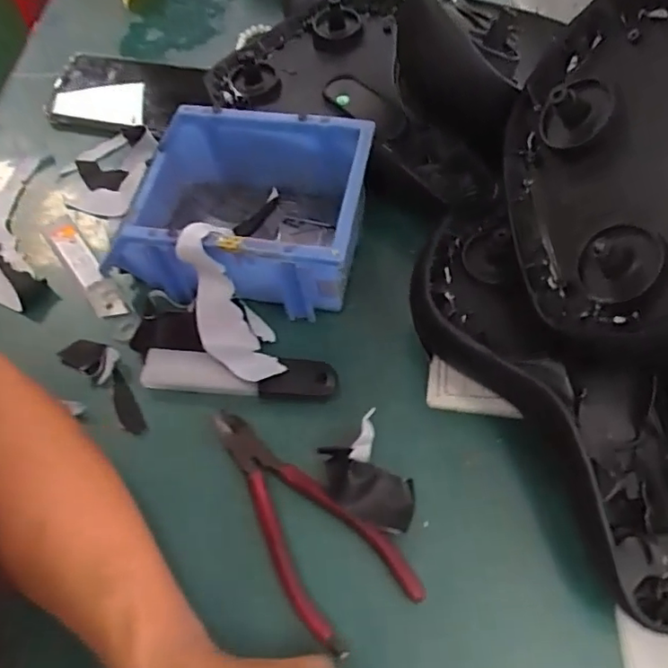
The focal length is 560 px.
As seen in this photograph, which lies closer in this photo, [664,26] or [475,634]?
[664,26]

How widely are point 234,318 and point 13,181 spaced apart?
265 mm

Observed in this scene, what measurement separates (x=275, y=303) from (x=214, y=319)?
4.9 centimetres

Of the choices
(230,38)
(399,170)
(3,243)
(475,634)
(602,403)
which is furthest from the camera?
(230,38)

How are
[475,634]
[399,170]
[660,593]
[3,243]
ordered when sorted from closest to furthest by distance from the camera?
[660,593] < [475,634] < [399,170] < [3,243]

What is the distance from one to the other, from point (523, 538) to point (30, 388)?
0.304 metres

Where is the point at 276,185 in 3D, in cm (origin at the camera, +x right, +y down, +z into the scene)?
(-4.5, -11.6, 43.4)

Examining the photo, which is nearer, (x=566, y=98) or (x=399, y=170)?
(x=566, y=98)

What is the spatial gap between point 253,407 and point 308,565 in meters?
0.103

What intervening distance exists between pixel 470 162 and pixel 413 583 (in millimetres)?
279

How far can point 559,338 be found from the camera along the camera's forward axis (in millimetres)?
275

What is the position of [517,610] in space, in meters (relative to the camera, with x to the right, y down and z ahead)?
(0.106, 0.159, 0.321)

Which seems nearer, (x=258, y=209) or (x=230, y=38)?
(x=258, y=209)

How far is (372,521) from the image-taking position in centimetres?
30.8

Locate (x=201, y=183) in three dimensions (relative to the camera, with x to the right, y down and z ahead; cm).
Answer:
(-10.6, -12.0, 44.4)

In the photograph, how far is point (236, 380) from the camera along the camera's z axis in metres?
0.360

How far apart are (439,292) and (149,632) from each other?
0.227m

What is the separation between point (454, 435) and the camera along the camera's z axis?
34.6 cm

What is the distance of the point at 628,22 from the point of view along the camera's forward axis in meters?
0.279

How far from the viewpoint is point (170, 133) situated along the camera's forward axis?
0.410m

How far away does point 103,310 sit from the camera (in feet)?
1.336

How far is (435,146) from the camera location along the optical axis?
400mm

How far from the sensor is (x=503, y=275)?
33.4 cm
